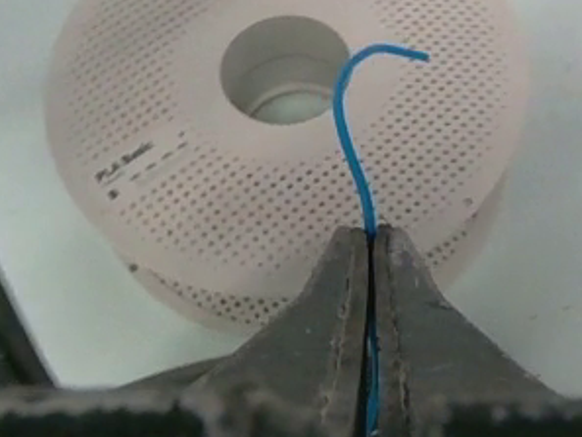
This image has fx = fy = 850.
[request] Depth to the surface at (257, 87), please. Answer in centimeters. Answer in JSON.
[reply] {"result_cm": 37.1}
[request] How far off is the surface at (83, 140) from whoever took this picture (centimeters)? Answer in JSON.
[reply] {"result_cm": 34.3}
[request] Which object, the surface at (242, 151) or the surface at (294, 308), has more distance to the camera? Answer in JSON.
[reply] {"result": "surface at (242, 151)"}
[request] Which is at a greater distance from the camera, the surface at (296, 147) or the surface at (332, 324)? Answer in JSON.
[reply] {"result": "surface at (296, 147)"}
[request] the surface at (267, 26) further than 63 cm from cam
Answer in JSON.
[reply] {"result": false}
